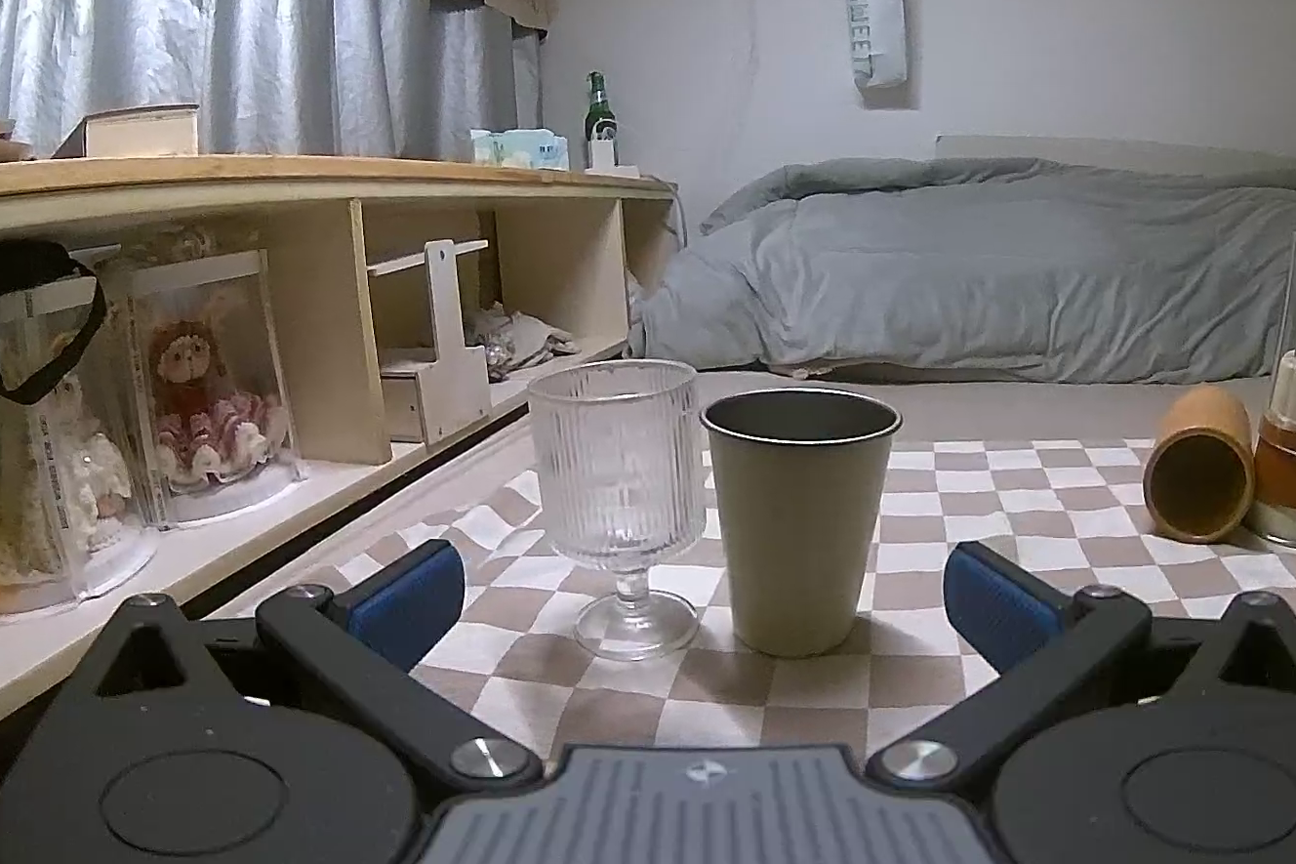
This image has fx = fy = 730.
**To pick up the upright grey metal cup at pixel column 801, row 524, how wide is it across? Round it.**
7 cm

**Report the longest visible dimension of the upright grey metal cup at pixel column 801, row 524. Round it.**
12 cm

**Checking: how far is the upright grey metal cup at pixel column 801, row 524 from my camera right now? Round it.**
28 cm

